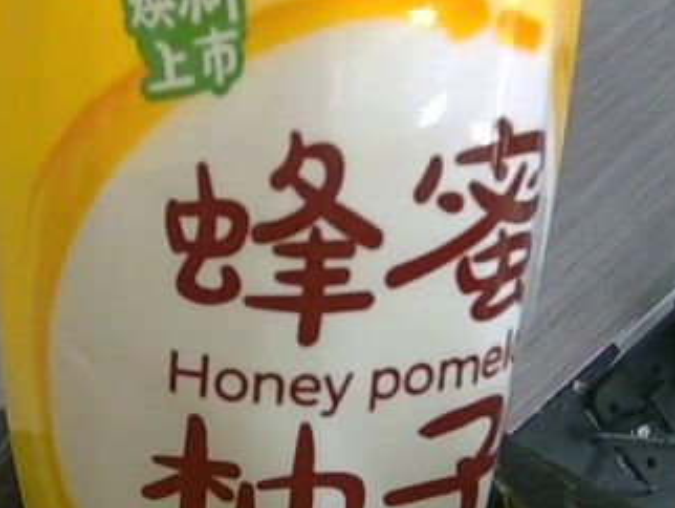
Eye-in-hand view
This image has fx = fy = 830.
Prompt: Is it the surface at <11, 496> or the yellow-orange plastic bottle @ <284, 301> that's farther from the camera?
Response: Between the surface at <11, 496> and the yellow-orange plastic bottle @ <284, 301>, the more distant from the lens is the surface at <11, 496>.

Prompt: How far is the surface at <229, 198> from me, looking through this camera, in m?
Response: The scene depth at the surface at <229, 198> is 0.065 metres.

Prompt: Straight-line distance, the surface at <374, 481> to the yellow-orange plastic bottle @ <284, 301>, in m?
Response: In the real scene, the surface at <374, 481> and the yellow-orange plastic bottle @ <284, 301> are separated by 0.020 metres, point to point.

Prompt: Please tell me whether the surface at <667, 106> or the surface at <160, 122> is farther from the camera.
Response: Given the surface at <667, 106> and the surface at <160, 122>, the farther one from the lens is the surface at <667, 106>.

Prompt: What depth does the camera see the surface at <374, 481> at, in m?
Response: The distance from the camera to the surface at <374, 481> is 0.075 metres.

Prompt: What is the distance between the camera and the surface at <68, 231>, in m?
Response: The camera sees the surface at <68, 231> at a depth of 0.069 metres.

Prompt: Estimate the camera's range to the surface at <40, 36>. Report lengths in m.
Response: In camera coordinates, the surface at <40, 36> has a depth of 0.065 metres.

